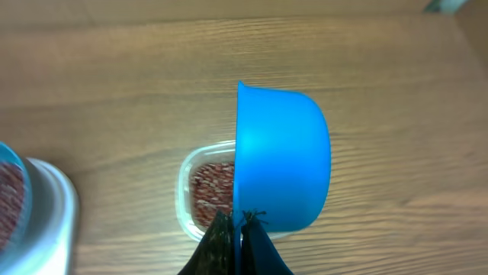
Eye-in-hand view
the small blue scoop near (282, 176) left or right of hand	Right
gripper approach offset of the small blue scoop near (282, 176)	2 cm
